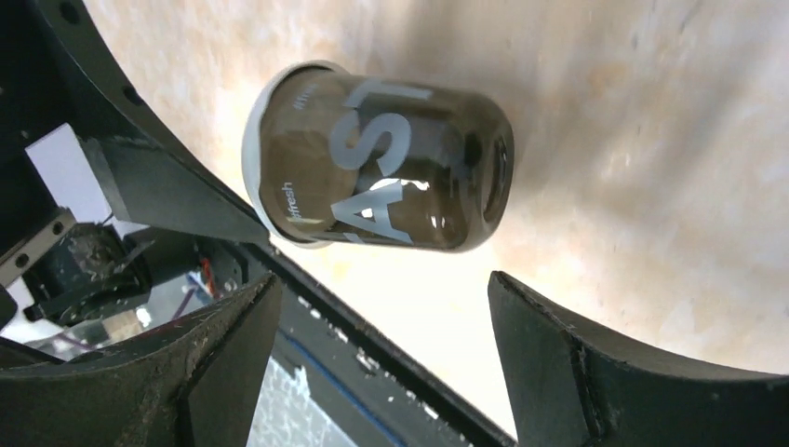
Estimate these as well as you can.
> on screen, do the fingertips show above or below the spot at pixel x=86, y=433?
Above.
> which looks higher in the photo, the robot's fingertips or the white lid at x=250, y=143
The white lid at x=250, y=143.
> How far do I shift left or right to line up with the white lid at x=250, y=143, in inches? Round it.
Left by 2 inches.
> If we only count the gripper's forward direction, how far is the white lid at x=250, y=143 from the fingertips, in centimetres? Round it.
5 centimetres.
